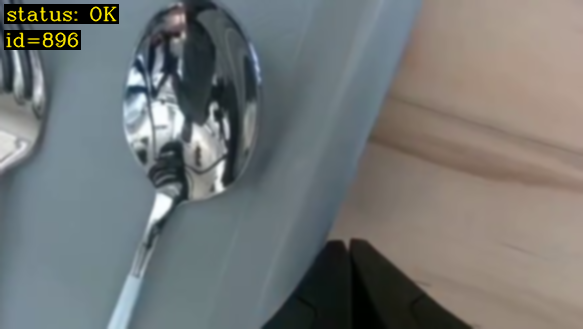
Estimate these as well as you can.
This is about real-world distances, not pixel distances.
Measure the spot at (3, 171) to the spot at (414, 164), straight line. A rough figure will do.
0.12 metres.

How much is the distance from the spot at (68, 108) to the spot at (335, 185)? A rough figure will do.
0.08 metres.

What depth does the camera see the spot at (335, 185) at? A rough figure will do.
0.12 metres.

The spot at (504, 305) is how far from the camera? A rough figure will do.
0.12 metres.

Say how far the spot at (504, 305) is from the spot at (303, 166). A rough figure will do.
0.07 metres.

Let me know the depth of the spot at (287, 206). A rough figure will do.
0.12 metres.

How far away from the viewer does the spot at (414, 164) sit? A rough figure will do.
0.12 metres.

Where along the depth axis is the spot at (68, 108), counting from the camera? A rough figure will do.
0.13 metres.

